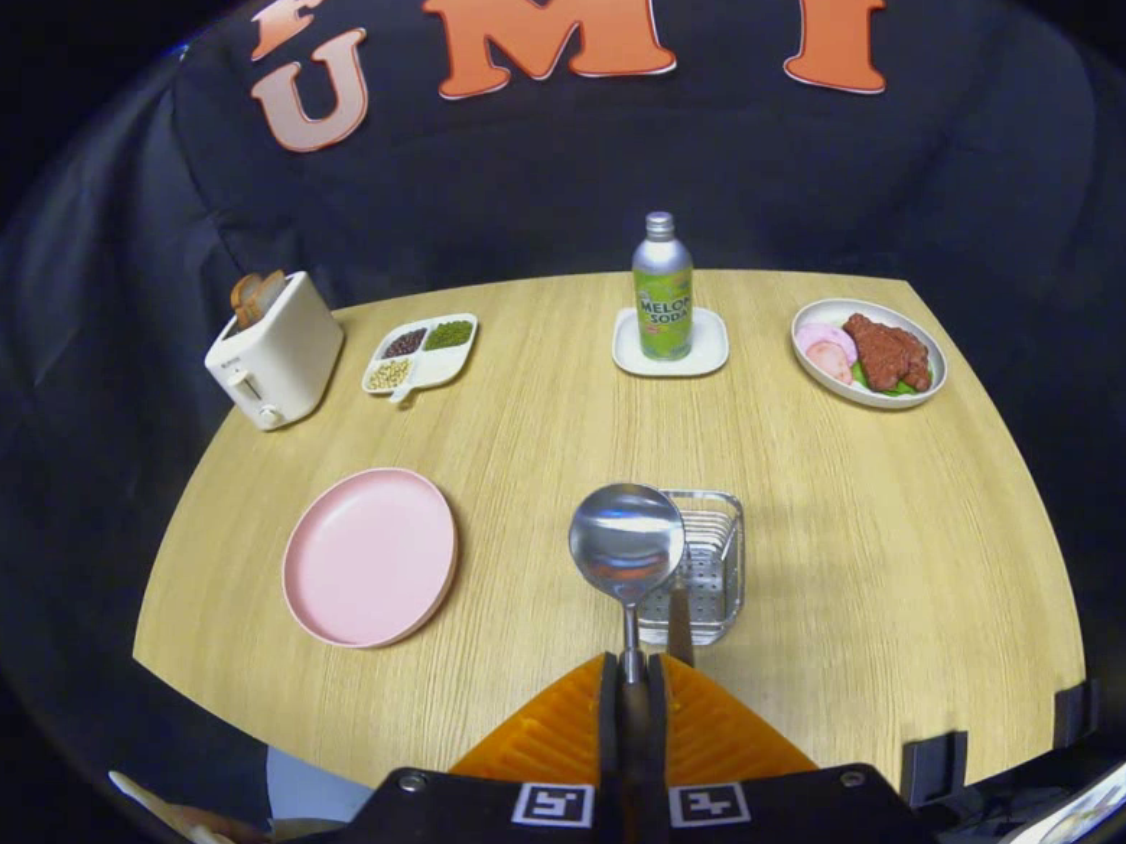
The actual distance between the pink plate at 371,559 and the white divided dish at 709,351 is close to 456 millimeters.
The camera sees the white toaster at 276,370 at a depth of 470 millimeters.
